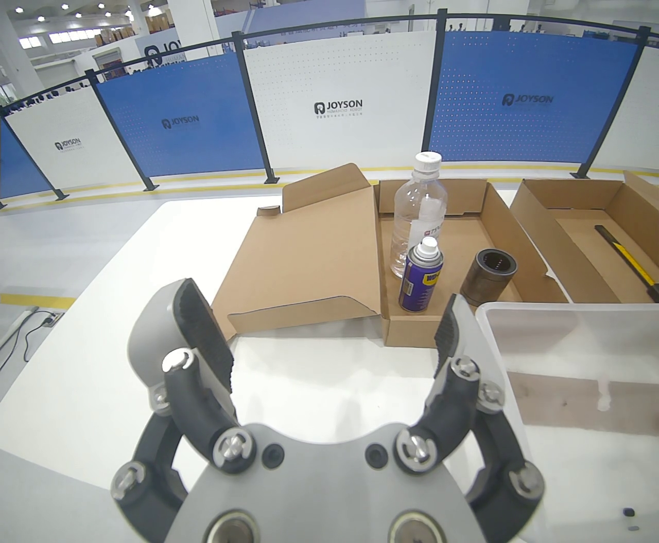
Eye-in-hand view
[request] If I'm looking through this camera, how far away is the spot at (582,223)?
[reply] 44.7 centimeters.
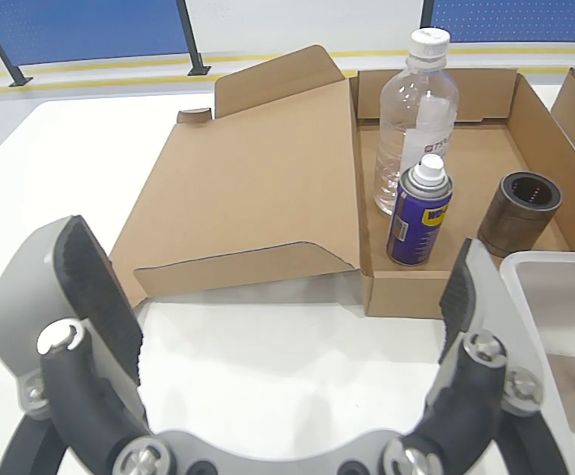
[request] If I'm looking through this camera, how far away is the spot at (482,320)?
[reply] 9.2 centimeters.
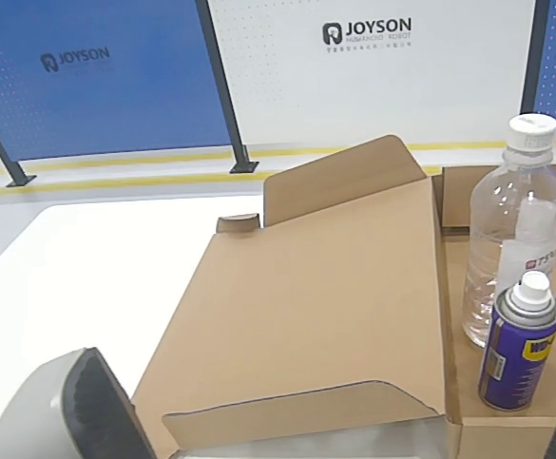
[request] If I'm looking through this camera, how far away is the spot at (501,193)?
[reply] 30.3 centimeters.
